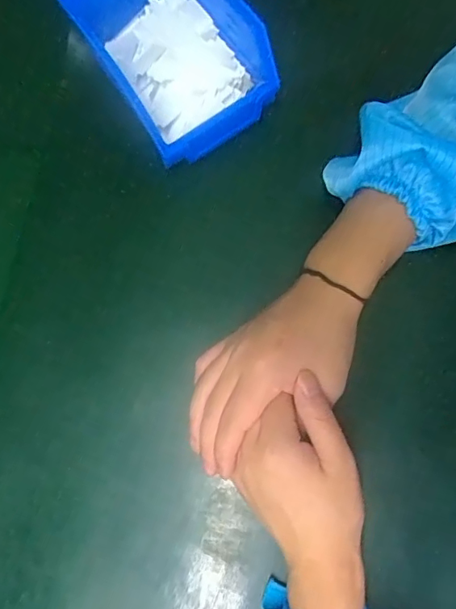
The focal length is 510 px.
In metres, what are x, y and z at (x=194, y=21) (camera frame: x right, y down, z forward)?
(-0.026, -0.220, 0.410)

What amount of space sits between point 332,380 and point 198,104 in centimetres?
23.4

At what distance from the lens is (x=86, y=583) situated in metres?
0.337

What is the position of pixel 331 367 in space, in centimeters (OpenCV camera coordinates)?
(6.5, 4.1, 32.0)

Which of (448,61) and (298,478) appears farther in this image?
(448,61)

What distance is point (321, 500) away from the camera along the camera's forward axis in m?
0.292

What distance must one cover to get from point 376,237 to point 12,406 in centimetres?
28.8

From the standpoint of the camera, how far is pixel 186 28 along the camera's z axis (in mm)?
409

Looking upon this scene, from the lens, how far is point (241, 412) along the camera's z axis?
12.22 inches

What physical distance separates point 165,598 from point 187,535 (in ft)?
0.143

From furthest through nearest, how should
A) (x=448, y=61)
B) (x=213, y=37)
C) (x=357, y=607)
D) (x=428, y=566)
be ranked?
(x=213, y=37)
(x=448, y=61)
(x=428, y=566)
(x=357, y=607)

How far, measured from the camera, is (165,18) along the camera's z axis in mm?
415

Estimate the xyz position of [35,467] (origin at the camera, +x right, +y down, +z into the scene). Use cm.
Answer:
(-14.1, 11.9, 36.0)

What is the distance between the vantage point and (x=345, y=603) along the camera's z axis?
11.12 inches

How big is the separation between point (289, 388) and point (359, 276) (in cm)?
8.9

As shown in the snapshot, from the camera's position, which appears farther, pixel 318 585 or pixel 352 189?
pixel 352 189

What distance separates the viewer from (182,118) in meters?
0.404

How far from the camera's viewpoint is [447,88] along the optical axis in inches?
13.92

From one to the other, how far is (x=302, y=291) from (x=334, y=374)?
0.060 metres

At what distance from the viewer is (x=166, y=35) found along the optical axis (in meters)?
0.411

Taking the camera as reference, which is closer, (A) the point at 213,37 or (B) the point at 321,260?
(B) the point at 321,260

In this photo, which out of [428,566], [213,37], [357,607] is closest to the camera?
[357,607]

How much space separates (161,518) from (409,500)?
0.173 m
